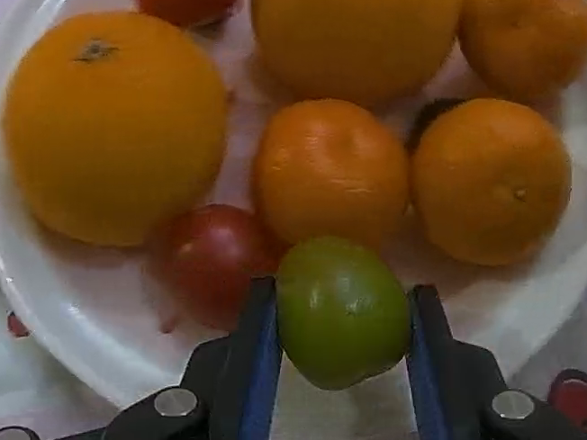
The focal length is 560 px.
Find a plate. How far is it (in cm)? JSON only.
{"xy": [94, 310], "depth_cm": 13.4}
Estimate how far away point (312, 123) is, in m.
0.139
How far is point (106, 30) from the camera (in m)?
0.124
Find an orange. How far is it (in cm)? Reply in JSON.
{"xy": [114, 112], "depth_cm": 11.9}
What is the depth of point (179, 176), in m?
0.131
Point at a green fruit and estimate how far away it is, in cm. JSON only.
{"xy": [339, 302], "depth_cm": 10.5}
